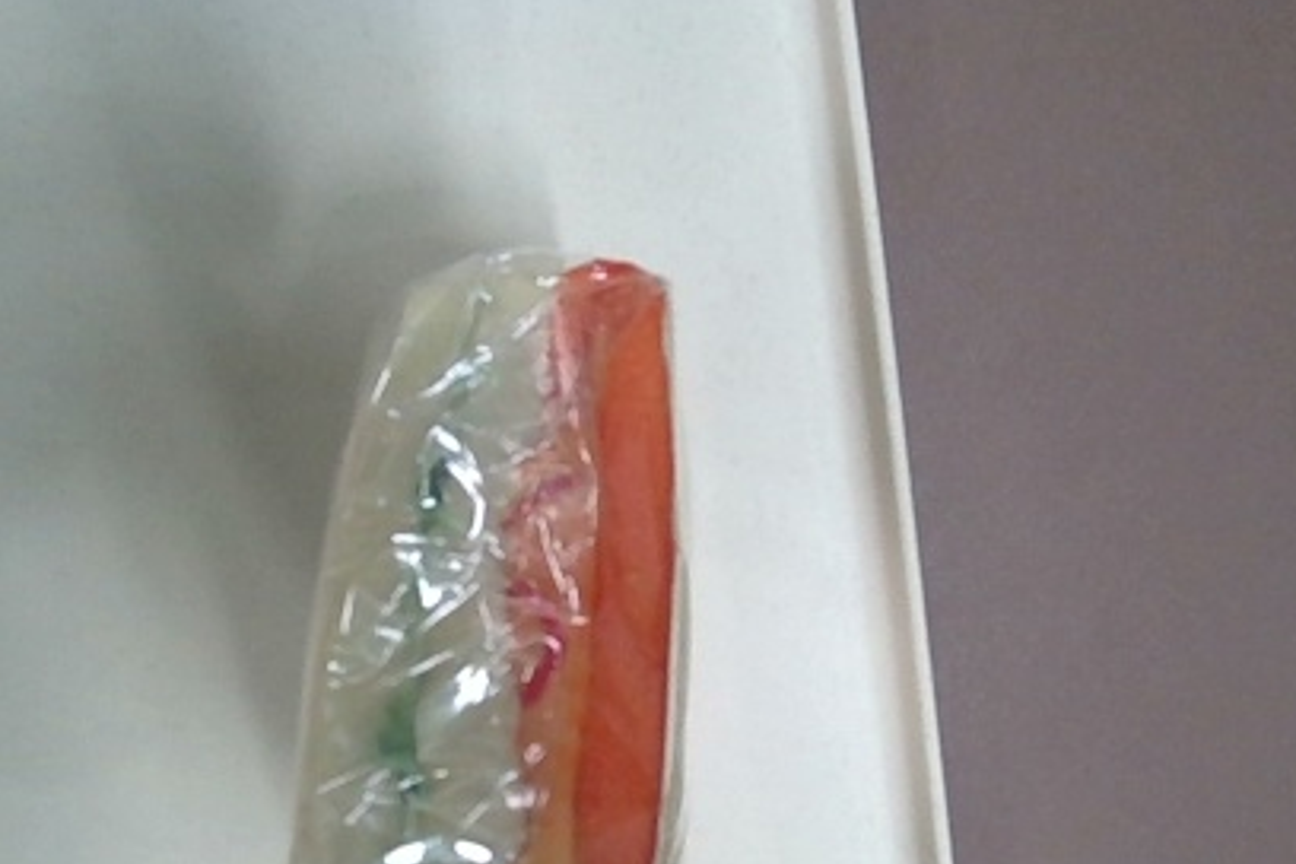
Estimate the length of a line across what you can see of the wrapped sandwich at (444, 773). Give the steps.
Real span ≈ 4.0 cm
Endpoints: (299, 760), (669, 794)
Span in the image = √((669 − 299)² + (794 − 760)²) = 372 px
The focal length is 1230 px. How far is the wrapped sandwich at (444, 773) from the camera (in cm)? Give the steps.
Distance = focal length × real span ÷ span in the image = 1230 × 4.0 ÷ 372 = 13.2 cm
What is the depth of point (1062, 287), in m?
0.262
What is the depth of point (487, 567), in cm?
13.8
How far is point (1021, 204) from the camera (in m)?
0.258
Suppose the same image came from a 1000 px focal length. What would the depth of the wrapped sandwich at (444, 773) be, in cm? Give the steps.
Distance = focal length × real span ÷ span in the image = 1000 × 4.0 ÷ 372 = 10.8 cm
